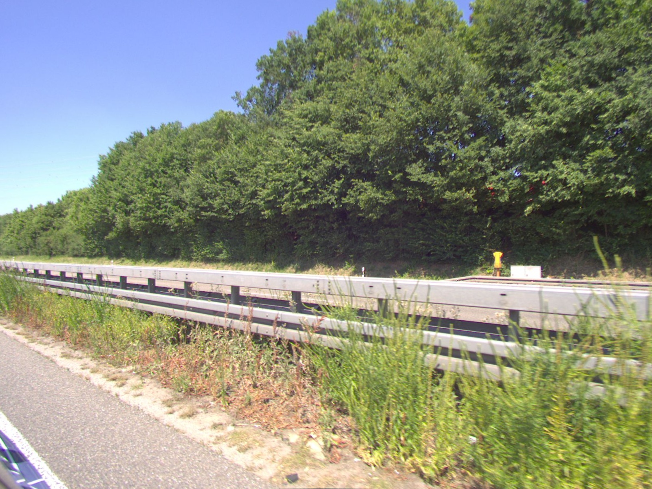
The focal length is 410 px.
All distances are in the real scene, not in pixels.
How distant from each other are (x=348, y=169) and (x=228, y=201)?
14238 millimetres

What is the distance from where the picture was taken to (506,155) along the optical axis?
23.0 metres

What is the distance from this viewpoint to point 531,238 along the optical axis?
24281 millimetres

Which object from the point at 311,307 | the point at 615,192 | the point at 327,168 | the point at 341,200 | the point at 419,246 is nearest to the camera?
the point at 311,307

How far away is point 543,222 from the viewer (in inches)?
915

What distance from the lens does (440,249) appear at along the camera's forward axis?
1062 inches

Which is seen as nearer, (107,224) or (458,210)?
(458,210)

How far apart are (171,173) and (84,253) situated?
35.9m

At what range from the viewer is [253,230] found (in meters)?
39.5

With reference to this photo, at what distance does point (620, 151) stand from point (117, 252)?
62.7 meters

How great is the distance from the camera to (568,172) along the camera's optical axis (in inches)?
807

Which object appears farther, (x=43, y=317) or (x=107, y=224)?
(x=107, y=224)

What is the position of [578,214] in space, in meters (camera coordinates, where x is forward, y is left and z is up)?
(21.70, -13.48, 1.53)

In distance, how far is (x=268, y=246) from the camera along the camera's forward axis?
3954 cm

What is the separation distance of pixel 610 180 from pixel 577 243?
4.76 meters

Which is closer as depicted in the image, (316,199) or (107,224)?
(316,199)

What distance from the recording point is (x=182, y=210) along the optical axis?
48079 millimetres

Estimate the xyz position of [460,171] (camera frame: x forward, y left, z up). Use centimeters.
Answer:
(2358, -780, 411)

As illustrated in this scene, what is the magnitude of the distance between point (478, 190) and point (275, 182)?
20.2 meters

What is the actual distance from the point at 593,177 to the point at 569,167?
1.23 meters

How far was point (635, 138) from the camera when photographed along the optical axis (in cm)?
1955

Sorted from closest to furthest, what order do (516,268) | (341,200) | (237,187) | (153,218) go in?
(516,268) → (341,200) → (237,187) → (153,218)

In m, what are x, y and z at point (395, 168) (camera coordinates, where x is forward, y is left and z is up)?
(24.99, -4.28, 4.51)
